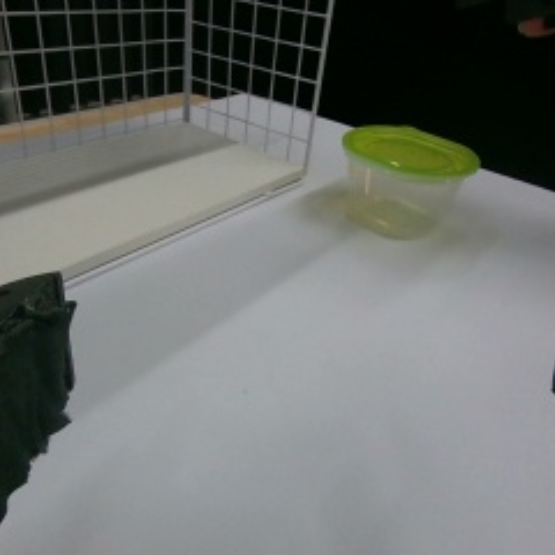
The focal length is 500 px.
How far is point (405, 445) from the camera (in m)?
0.228
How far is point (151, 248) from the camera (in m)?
0.337
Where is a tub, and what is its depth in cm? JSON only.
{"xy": [408, 179], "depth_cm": 35.3}
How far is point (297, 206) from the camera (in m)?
0.423
